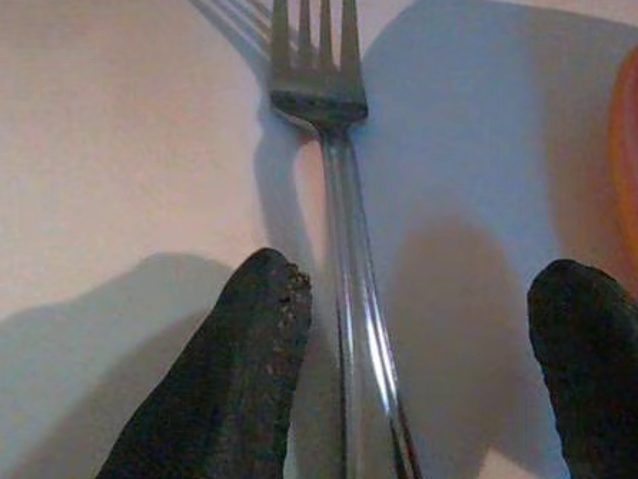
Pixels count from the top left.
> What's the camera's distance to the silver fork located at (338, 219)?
0.127 metres
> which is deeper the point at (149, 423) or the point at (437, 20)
The point at (437, 20)
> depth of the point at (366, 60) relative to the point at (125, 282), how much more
0.054 metres
